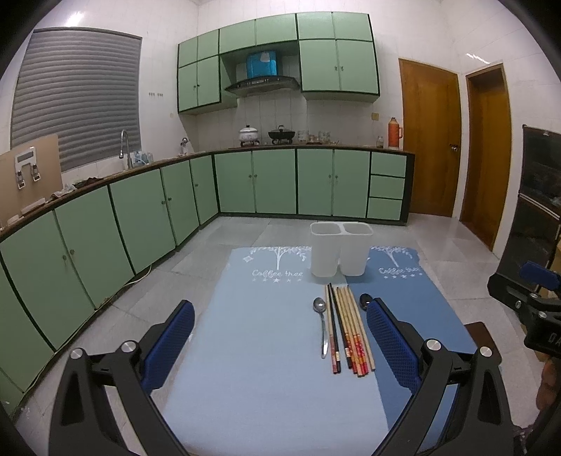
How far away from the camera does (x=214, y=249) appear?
5.880ft

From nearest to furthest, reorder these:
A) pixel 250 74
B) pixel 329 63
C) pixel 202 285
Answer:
pixel 202 285 < pixel 329 63 < pixel 250 74

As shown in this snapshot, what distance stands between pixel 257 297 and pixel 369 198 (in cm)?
189.0

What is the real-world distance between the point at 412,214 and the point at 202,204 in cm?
253.5

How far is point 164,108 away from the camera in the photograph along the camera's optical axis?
192.4 cm

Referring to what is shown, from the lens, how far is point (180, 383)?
0.271 meters

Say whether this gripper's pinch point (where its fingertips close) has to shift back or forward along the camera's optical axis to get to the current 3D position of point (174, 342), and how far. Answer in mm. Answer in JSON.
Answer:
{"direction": "back", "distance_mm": 45}

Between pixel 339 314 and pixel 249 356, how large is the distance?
19.9cm

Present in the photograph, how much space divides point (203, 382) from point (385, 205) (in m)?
2.175

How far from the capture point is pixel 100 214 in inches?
39.12

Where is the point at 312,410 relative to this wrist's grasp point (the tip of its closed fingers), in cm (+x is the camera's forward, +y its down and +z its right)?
(10.6, 21.5, 4.8)

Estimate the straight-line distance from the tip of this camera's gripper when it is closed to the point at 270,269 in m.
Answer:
0.451

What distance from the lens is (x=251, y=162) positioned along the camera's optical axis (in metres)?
2.158

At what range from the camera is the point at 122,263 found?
120.3 centimetres

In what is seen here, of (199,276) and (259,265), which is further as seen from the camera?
(199,276)

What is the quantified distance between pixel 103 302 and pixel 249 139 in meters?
2.140

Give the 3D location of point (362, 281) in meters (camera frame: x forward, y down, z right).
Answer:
(0.509, 0.107, 0.208)

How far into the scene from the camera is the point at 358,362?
0.987 feet

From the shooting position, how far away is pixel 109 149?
4.491ft

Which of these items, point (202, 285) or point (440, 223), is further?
point (440, 223)

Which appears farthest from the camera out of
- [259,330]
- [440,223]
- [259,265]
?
[440,223]

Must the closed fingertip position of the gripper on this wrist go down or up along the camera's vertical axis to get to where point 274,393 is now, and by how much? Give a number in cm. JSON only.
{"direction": "down", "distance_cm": 20.1}

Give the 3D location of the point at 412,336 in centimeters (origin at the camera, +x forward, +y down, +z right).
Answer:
(7.4, 4.3, 5.8)

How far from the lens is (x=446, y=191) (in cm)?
218.7

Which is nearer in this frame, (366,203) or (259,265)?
(259,265)

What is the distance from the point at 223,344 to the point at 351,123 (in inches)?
101.38

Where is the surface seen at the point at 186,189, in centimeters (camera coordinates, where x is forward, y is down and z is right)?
(182.4, -45.9, -87.3)
